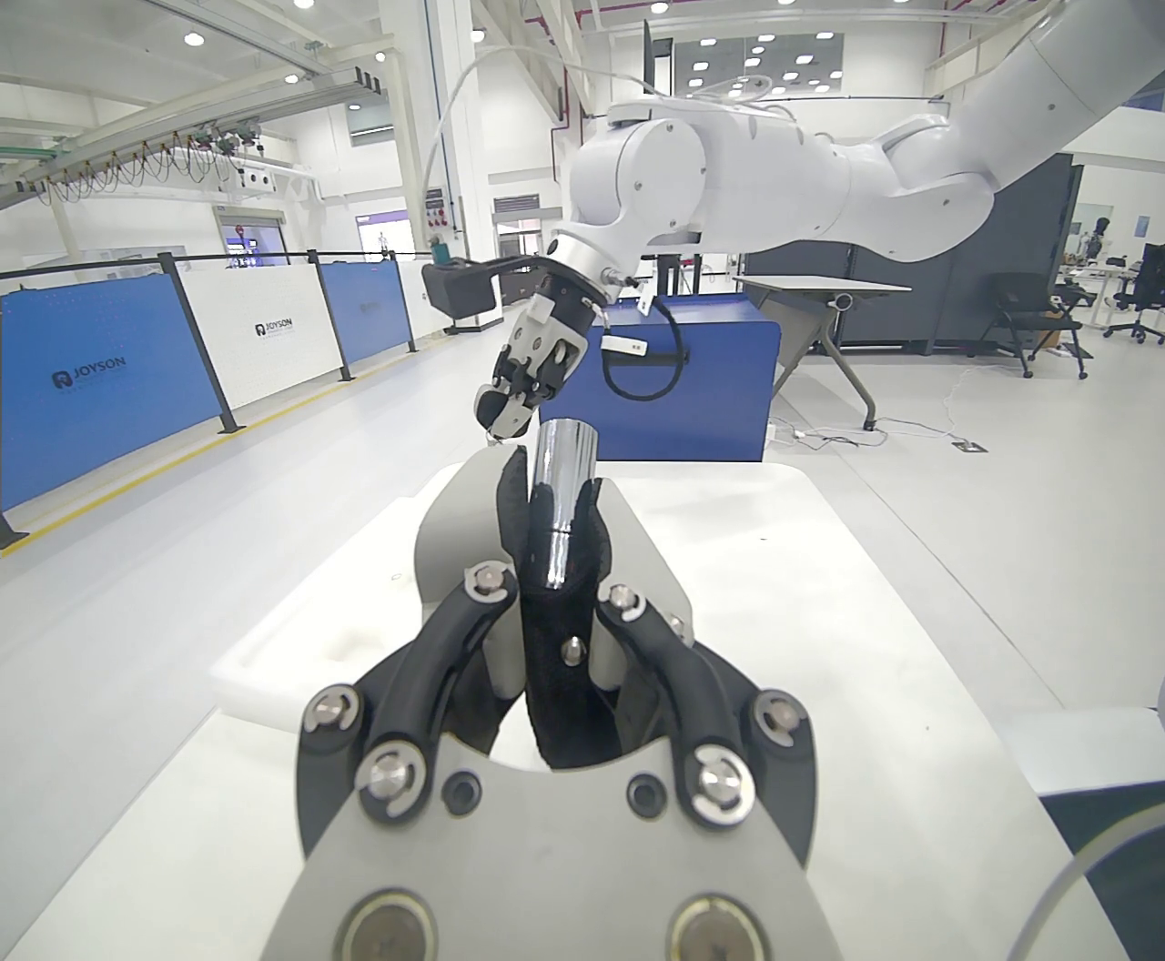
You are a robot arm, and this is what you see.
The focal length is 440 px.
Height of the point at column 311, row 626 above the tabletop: 1.2 inches.
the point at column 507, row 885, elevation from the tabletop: 9.1 inches.
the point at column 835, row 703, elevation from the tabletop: 0.0 inches.
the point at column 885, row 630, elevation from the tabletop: 0.0 inches.
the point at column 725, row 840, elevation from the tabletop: 9.0 inches.
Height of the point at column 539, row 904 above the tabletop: 9.1 inches.
